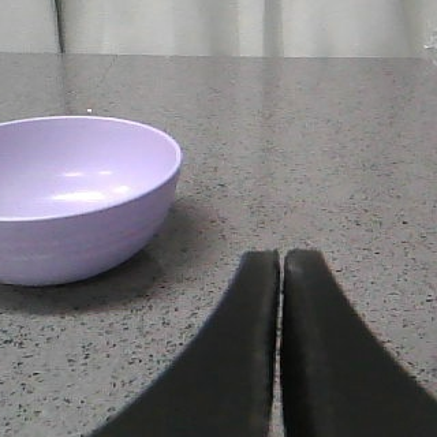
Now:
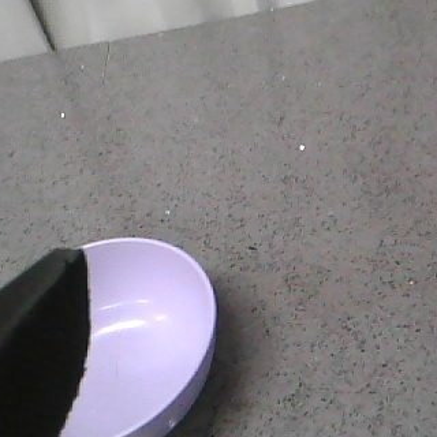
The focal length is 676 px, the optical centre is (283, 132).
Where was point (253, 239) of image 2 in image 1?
[224, 180]
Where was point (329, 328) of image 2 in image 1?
[287, 241]
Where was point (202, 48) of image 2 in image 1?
[205, 70]
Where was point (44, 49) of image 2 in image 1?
[54, 50]
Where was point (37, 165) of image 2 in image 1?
[22, 113]
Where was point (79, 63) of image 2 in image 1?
[85, 62]
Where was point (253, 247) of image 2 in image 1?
[222, 185]
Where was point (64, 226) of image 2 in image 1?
hidden
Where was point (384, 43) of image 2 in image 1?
[377, 87]
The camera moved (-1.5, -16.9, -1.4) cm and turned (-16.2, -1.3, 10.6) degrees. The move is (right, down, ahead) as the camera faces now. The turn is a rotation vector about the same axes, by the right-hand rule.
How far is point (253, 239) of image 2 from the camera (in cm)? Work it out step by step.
In image 1: (224, 180)
Lens distortion: small
Corrected for the turn = (224, 180) rotated by (16.2, 1.3, -10.6) degrees = (231, -3)
Parallax in y = -3 - 239 = -242 px
Pixels from centre = -3 - 132 = -135 px
Depth = (focal length · move down - pixels from centre · move ahead) / parallax = (676 · (-16.9) - (-135) · (-1.4)) / (-242) = (-11424.4 - 189) / (-242) = -11613.4 / (-242) = 48.0 cm
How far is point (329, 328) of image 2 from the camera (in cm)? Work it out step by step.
In image 1: (287, 241)
Lens distortion: small
Corrected for the turn = (287, 241) rotated by (16.2, 1.3, -10.6) degrees = (305, 46)
Parallax in y = 46 - 328 = -282 px
Pixels from centre = 46 - 132 = -86 px
Depth = (focal length · move down - pixels from centre · move ahead) / parallax = (676 · (-16.9) - (-86) · (-1.4)) / (-282) = (-11424.4 - 120.4) / (-282) = -11544.8 / (-282) = 40.9 cm
